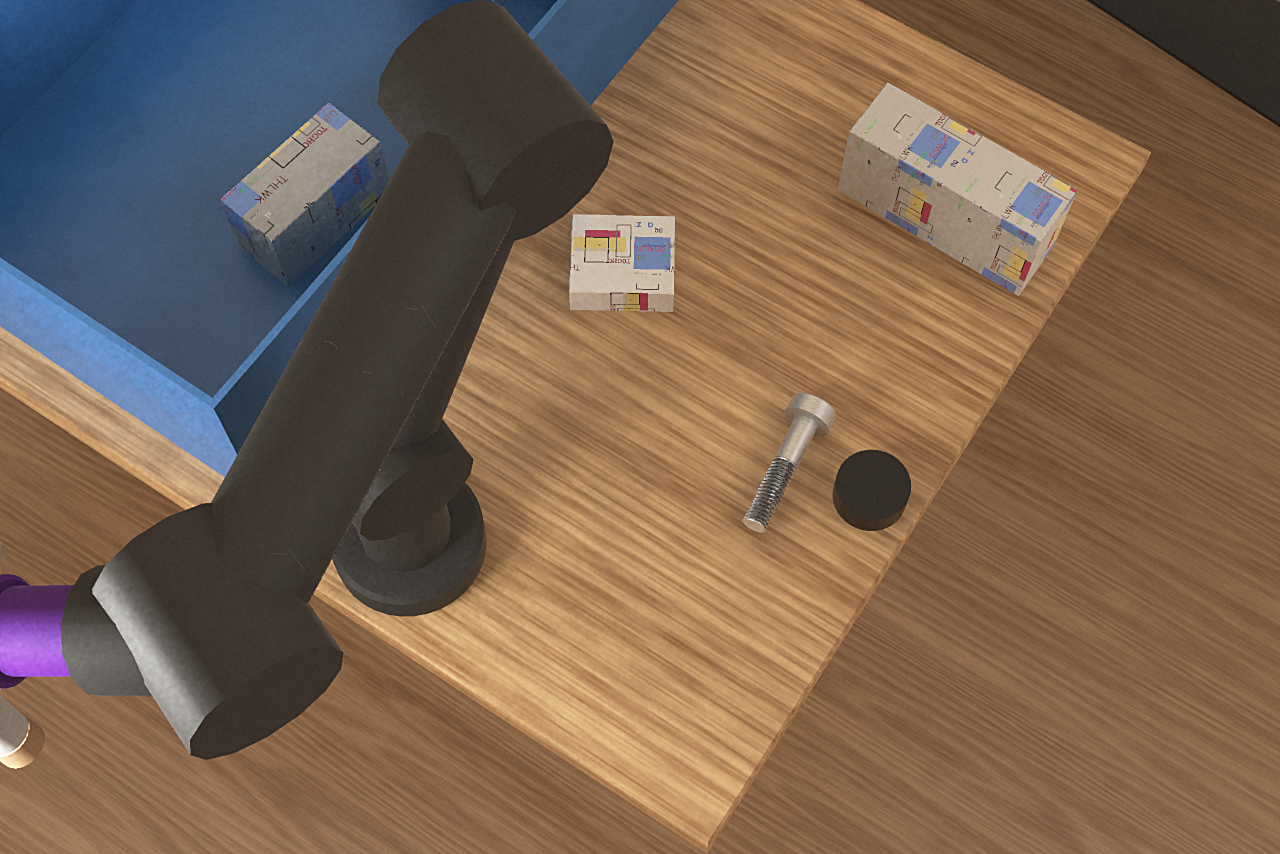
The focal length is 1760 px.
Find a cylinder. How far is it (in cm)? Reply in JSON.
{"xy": [871, 490], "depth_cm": 134.1}
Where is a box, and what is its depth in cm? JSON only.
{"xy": [307, 194], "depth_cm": 138.8}
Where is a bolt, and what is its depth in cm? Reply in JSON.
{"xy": [789, 455], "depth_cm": 134.9}
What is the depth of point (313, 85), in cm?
152.0
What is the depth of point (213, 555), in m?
0.874
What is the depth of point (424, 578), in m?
1.300
